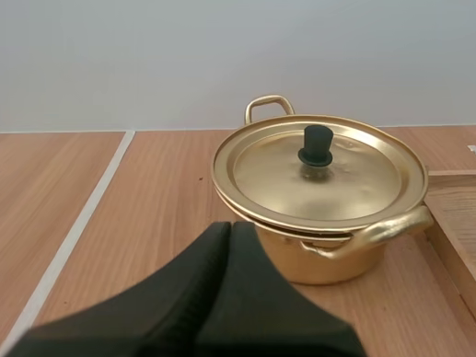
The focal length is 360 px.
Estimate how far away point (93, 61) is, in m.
0.434
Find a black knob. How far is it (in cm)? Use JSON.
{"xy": [315, 154], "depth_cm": 27.5}
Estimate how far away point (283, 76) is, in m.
0.460
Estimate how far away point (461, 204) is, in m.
0.344
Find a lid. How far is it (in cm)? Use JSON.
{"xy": [315, 174], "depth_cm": 26.9}
